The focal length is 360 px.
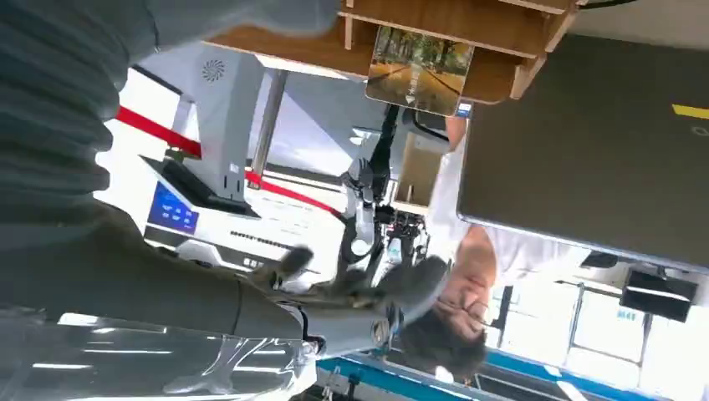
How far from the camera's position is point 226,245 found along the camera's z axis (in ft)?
26.372

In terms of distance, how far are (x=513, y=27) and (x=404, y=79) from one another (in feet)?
0.200

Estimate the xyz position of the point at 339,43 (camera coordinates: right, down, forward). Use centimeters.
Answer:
(-0.9, -9.7, 21.8)

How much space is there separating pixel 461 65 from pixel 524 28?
3.5cm

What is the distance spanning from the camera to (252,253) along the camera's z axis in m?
7.858

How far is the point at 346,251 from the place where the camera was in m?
1.980

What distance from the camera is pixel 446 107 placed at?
0.207 meters

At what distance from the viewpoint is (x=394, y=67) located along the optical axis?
0.205 metres

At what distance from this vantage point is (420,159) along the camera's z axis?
2712mm

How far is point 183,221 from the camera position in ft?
26.874

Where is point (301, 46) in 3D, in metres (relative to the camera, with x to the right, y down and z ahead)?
(-0.032, -0.095, 0.217)

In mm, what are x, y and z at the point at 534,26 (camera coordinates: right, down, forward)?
(93, -92, 185)

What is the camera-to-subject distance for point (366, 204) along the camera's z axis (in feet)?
6.417

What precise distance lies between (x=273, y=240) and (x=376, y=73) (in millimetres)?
7775

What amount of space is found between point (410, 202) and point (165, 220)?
289.83 inches

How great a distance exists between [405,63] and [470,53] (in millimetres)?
36

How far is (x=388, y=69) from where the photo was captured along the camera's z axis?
20.6 centimetres

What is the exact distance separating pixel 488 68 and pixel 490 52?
0.037 ft
